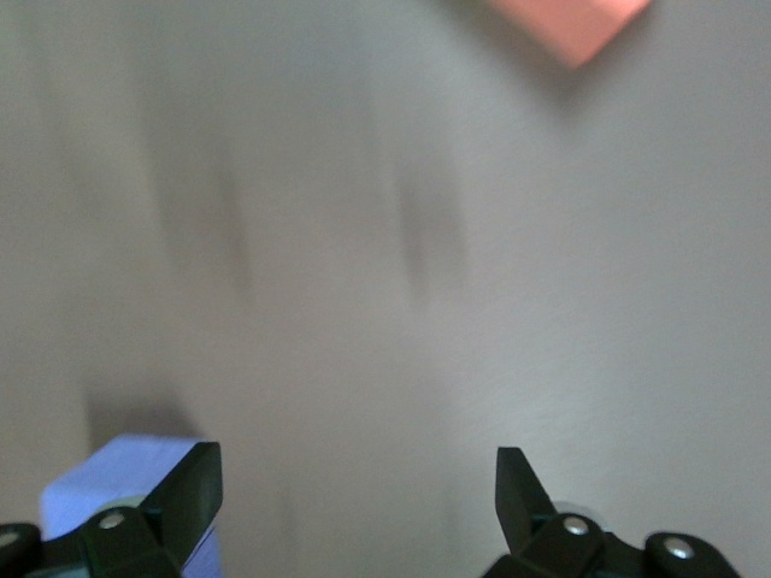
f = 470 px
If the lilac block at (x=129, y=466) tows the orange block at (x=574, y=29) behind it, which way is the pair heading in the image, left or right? left
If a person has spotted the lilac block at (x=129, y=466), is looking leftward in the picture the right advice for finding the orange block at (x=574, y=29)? no
